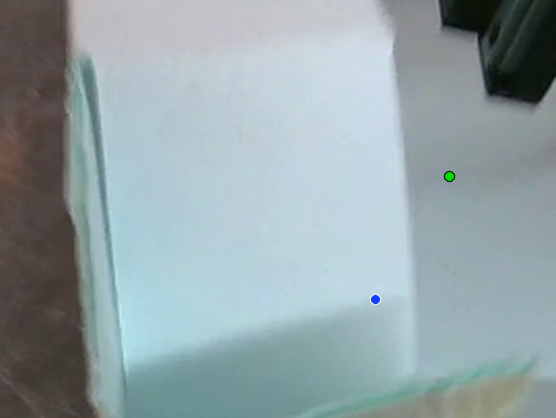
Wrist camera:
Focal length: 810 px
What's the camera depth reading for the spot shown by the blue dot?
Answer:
approx. 9.4 cm
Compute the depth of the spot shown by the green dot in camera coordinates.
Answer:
approx. 25.0 cm
